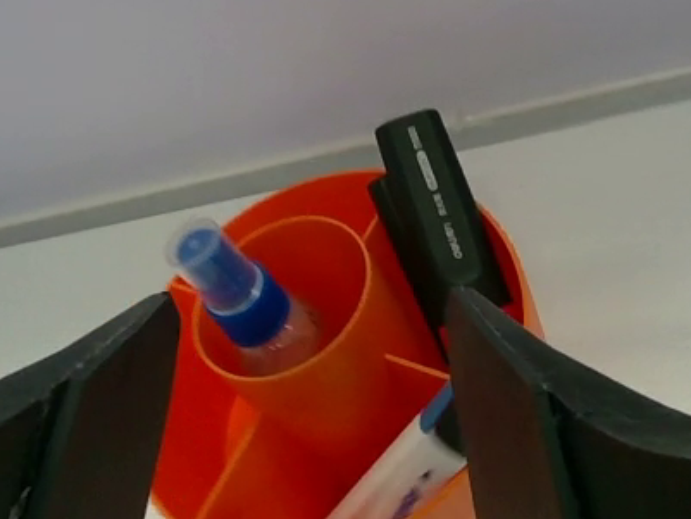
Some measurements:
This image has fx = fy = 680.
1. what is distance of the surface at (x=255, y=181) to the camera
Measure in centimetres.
Roughly 47.8 centimetres
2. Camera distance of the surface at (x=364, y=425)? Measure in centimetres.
Roughly 22.3 centimetres
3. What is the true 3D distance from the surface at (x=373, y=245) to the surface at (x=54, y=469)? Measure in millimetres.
Roughly 157 millimetres
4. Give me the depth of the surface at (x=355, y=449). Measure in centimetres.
Roughly 22.9 centimetres
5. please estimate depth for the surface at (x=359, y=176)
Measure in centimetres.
Roughly 26.2 centimetres
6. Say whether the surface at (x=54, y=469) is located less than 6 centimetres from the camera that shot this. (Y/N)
N
